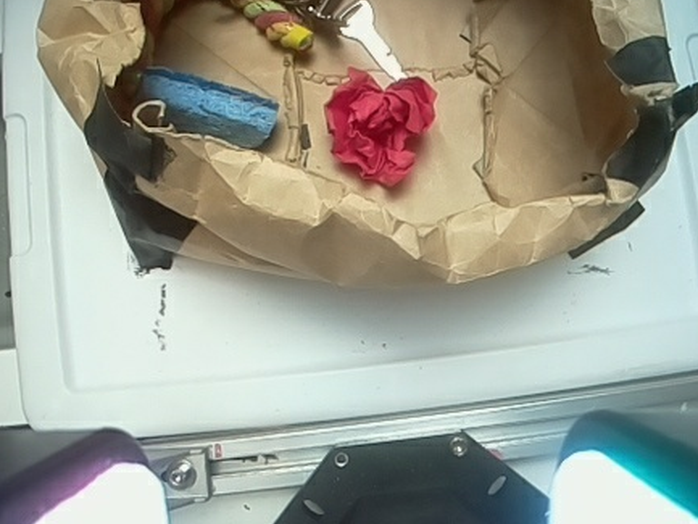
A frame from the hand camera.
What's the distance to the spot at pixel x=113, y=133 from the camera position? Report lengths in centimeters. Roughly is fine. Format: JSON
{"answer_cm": 20}
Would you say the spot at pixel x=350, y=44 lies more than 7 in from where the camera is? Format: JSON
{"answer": true}
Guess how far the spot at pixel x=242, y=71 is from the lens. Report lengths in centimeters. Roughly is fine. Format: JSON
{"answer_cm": 31}
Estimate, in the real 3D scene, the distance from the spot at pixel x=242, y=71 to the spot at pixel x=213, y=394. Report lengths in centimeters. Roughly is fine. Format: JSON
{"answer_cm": 18}
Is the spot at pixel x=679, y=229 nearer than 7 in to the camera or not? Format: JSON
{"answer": false}
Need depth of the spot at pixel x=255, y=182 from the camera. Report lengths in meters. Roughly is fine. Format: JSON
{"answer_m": 0.19}
